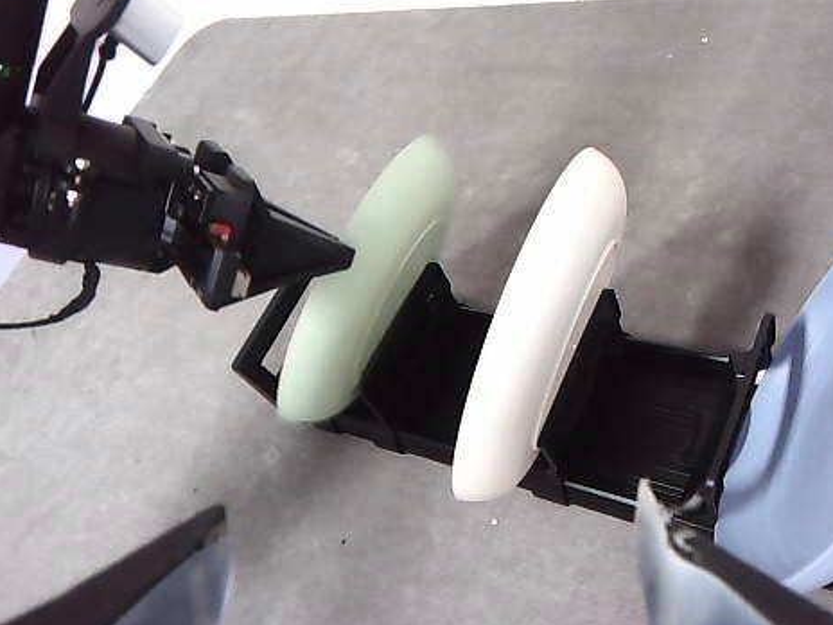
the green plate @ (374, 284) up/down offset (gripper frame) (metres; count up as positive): -0.04
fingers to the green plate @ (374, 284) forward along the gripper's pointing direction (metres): 0.31
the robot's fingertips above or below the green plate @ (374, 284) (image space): below
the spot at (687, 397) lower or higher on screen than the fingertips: higher
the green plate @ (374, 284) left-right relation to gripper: left
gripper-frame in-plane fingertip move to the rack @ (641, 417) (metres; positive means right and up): (0.12, -0.13)
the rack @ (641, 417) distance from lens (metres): 0.49
